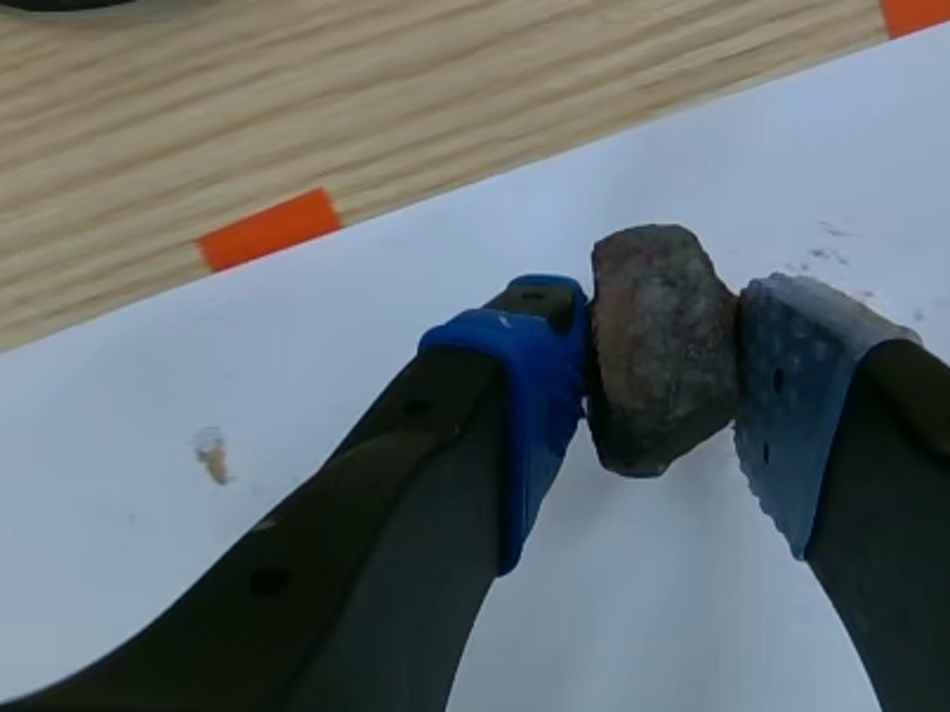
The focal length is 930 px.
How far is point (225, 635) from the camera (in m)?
0.07
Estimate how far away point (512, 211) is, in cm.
13.0
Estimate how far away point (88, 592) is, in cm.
13.7
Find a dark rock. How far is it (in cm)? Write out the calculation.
Position in the image: (661, 310)
Opposite edges: (663, 227), (663, 470)
Size in pixels = 470 - 227 = 243 px
True size ≈ 3.6 cm
Distance = focal length · true size / size in pixels = 930 · 3.6 / 243 = 13.8 cm
